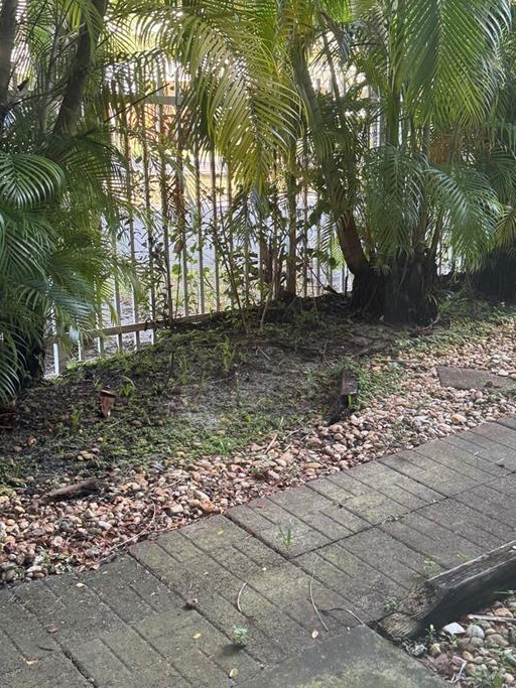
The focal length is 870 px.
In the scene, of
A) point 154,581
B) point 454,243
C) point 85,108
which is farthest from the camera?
point 454,243

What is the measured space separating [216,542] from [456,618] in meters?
0.67

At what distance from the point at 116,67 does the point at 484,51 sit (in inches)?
53.8

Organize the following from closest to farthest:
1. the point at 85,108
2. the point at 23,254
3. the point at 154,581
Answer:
1. the point at 154,581
2. the point at 23,254
3. the point at 85,108

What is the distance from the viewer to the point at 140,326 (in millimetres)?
4171

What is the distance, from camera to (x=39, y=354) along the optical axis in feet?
11.1

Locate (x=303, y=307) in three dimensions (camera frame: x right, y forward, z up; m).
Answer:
(0.24, 4.58, 0.19)

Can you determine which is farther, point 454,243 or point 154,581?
point 454,243

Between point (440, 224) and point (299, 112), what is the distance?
0.96 meters

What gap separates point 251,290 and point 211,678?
278 centimetres

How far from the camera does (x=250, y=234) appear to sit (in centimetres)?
428

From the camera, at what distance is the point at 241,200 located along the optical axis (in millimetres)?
4072

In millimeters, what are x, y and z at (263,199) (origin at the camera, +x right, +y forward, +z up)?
(27, 4062, 674)

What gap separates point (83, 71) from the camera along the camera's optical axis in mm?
3147

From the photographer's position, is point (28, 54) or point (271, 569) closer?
point (271, 569)

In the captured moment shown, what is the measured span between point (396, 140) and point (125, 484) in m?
2.26

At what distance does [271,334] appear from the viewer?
4.26 m

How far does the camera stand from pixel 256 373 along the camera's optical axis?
3.76 metres

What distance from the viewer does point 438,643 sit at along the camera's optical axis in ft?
6.31

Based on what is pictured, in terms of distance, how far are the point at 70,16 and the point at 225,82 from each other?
58 centimetres

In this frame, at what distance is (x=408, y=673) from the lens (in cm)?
180

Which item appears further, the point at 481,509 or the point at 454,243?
the point at 454,243

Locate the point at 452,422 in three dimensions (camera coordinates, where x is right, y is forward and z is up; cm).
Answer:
(73, 325, -29)
